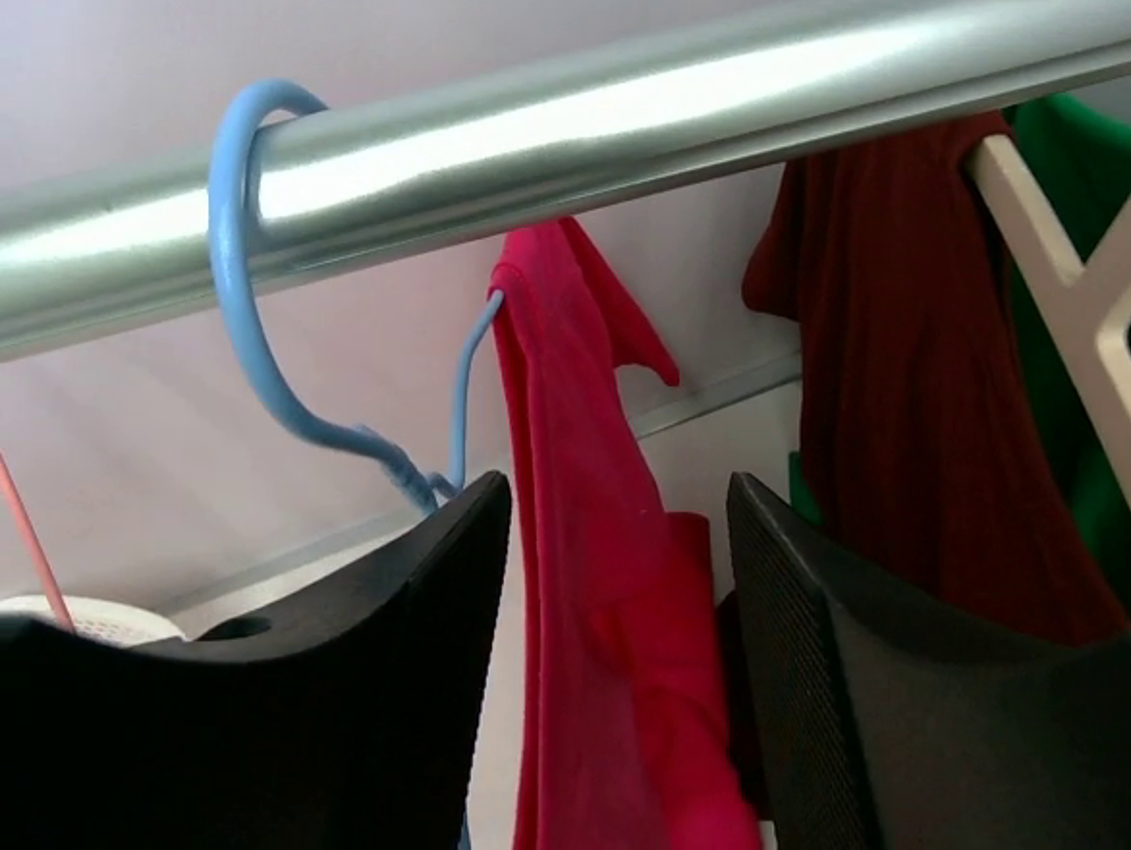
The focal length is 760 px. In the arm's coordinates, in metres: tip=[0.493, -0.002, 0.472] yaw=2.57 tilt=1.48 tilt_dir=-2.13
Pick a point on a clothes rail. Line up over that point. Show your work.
Clothes rail: pixel (367, 184)
Where the gripper would land: (712, 761)
Gap right in the picture ~ -0.020 m
Gap up in the picture ~ 0.003 m
Picture right, in the arm's axes = (cos(yaw), sin(yaw)) = (cos(2.57), sin(2.57)) = (-0.841, 0.541)
Picture up, in the arm's axes = (-sin(yaw), cos(yaw)) = (-0.541, -0.841)
Move = gap right * picture right + gap up * picture up = -0.020 * (-0.841, 0.541) + 0.003 * (-0.541, -0.841) = (0.015, -0.013) m
Goal = tip + move = (0.493, -0.002) + (0.015, -0.013) = (0.508, -0.015) m
Length of the move = sqrt(0.015**2 + (-0.013)**2) = 0.01985 m
Lined up before the move (within 0.02 m)? 0.01985 < 0.02, so yes
